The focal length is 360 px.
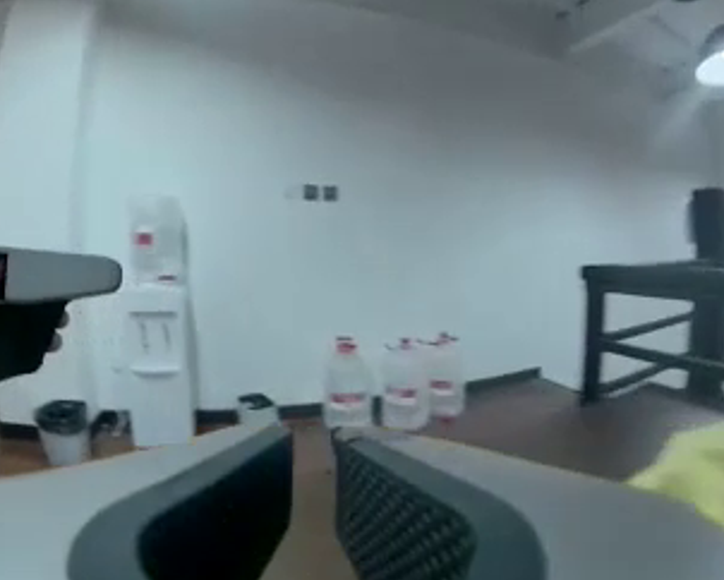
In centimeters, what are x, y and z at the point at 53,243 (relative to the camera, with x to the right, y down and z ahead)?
(-158.3, -20.6, 146.5)

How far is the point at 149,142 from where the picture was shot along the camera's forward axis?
1.750m

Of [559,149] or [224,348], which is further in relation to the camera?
[559,149]

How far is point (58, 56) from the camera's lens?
1.327 meters

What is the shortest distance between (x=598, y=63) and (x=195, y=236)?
13.684 ft

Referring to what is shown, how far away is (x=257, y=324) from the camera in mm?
2058

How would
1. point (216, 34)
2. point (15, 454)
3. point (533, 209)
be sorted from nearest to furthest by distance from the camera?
point (15, 454), point (216, 34), point (533, 209)

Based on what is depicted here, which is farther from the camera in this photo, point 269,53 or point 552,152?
point 552,152

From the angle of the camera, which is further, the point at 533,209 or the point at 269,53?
the point at 533,209

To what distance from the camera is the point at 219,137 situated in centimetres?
191.0

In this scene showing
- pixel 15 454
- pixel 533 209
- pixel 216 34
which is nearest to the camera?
pixel 15 454

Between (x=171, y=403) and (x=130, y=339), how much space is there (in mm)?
392

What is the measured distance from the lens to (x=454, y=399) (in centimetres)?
232.7

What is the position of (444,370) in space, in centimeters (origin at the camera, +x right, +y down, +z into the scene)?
(53.4, 51.8, 233.5)

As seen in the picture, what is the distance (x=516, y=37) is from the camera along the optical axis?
2585 millimetres

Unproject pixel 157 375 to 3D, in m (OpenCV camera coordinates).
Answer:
(-1.014, 0.452, 1.638)

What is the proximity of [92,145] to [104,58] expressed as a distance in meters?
0.567

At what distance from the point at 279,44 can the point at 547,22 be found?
2.318 metres

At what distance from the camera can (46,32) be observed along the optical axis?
125.6 centimetres

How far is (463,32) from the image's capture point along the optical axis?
245.4 cm

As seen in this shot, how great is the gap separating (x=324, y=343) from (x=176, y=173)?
1350 mm

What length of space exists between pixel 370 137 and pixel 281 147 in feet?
1.981

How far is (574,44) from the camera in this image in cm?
238.3
